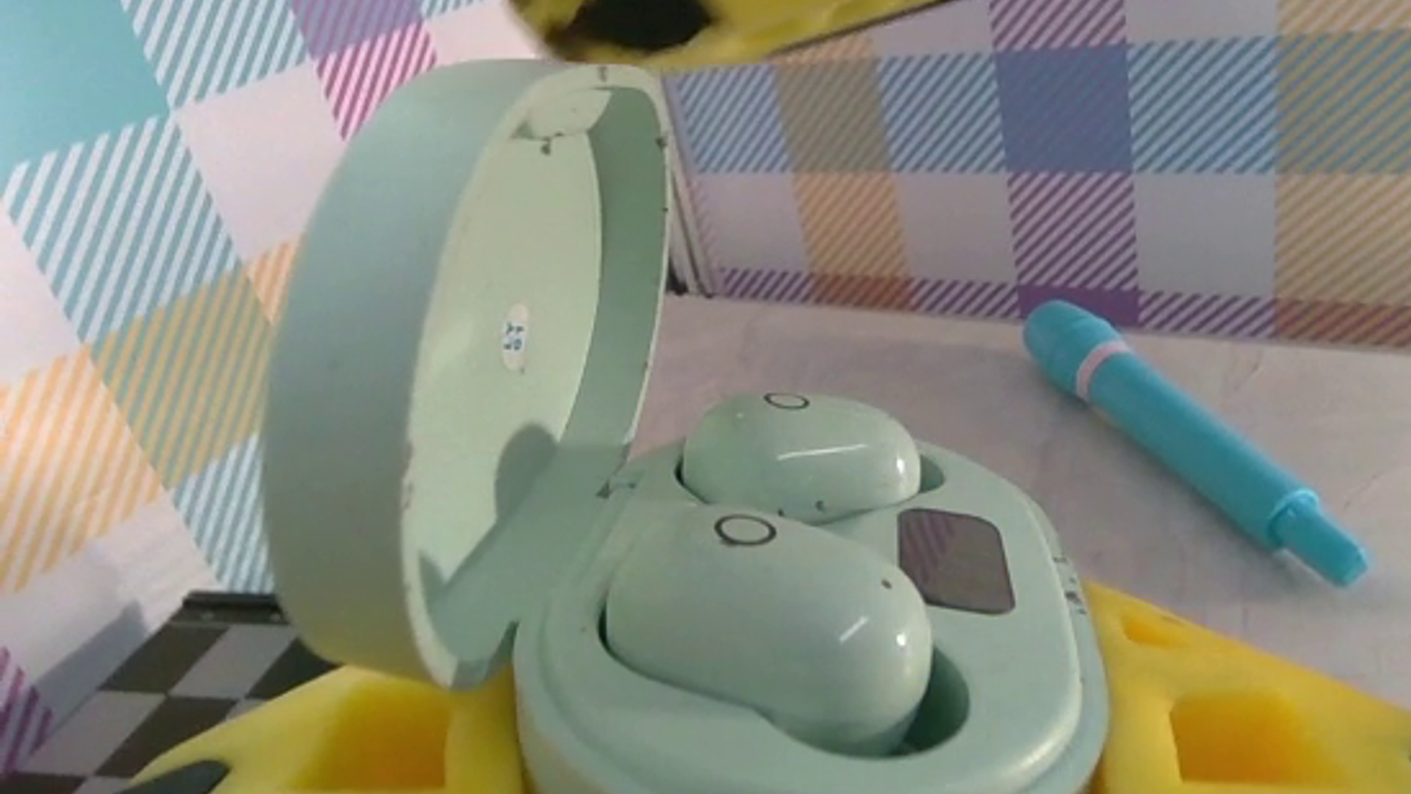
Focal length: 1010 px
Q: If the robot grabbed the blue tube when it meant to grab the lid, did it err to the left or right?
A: Right
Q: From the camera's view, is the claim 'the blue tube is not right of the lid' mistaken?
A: Yes
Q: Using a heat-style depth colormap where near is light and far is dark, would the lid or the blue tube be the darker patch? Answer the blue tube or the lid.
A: The blue tube
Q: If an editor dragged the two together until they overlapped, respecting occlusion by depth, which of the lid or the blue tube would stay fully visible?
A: The lid
